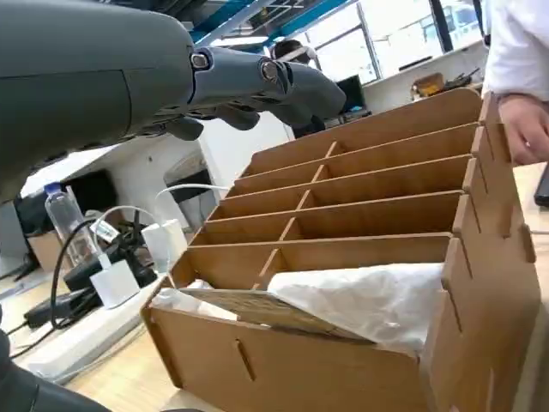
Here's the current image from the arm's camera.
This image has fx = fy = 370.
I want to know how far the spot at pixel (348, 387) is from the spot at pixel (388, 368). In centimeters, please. 2.4 centimeters
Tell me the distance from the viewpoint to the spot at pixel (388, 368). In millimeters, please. 127 millimeters
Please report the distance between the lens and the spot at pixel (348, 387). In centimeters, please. 14.3 centimeters
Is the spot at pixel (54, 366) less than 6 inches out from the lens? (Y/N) N
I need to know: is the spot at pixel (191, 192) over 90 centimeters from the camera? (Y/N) N
